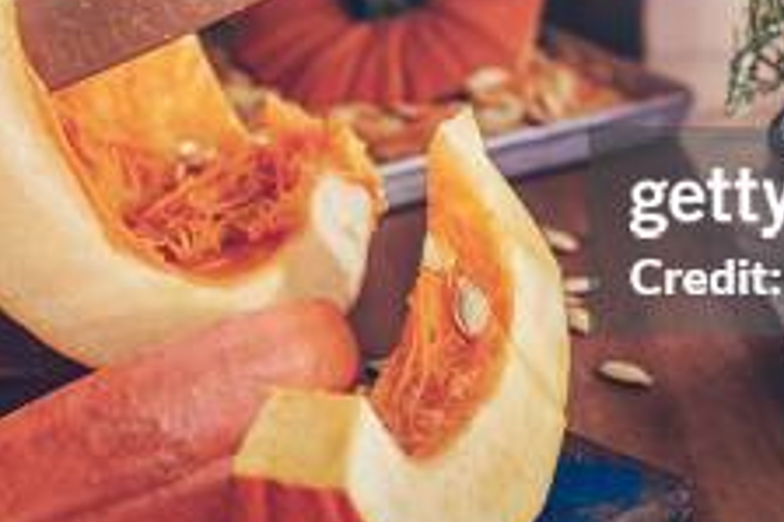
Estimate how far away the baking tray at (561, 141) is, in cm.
159.0
